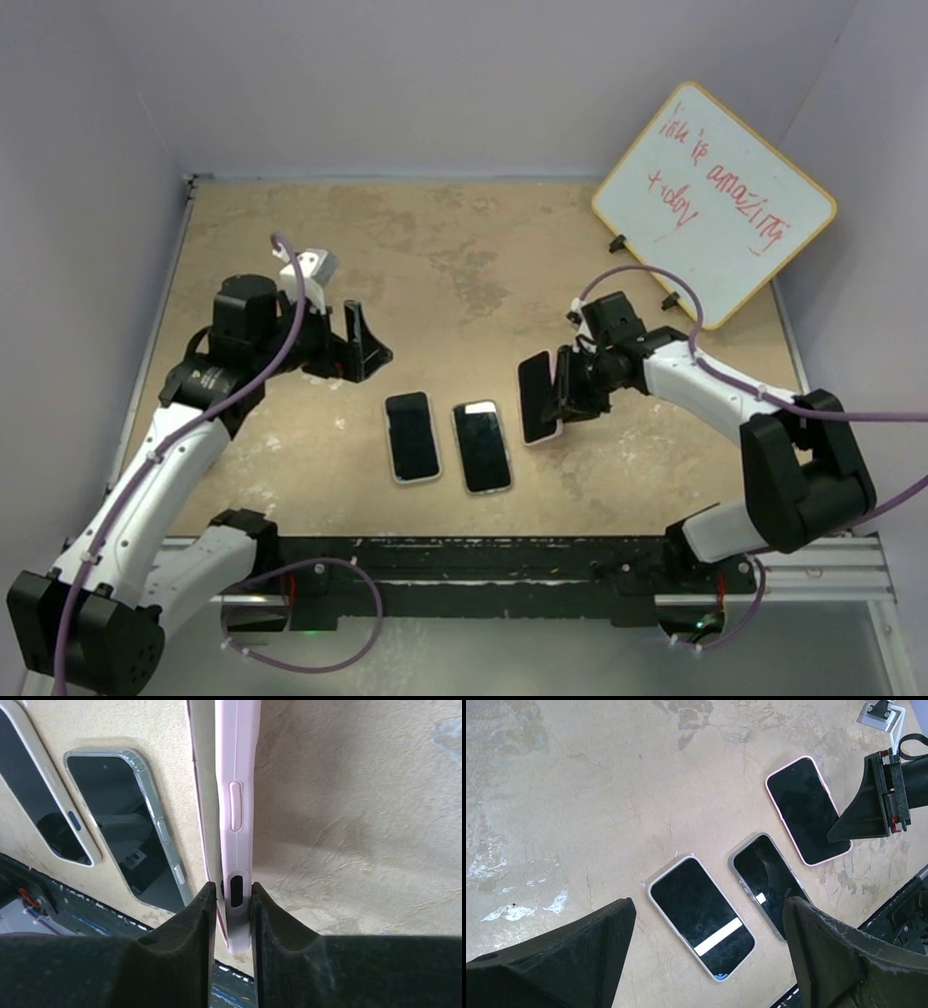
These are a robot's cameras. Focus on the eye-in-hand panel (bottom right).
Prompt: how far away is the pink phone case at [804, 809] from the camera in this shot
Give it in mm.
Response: 428mm.

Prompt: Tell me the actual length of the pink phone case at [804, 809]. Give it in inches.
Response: 6.5in.

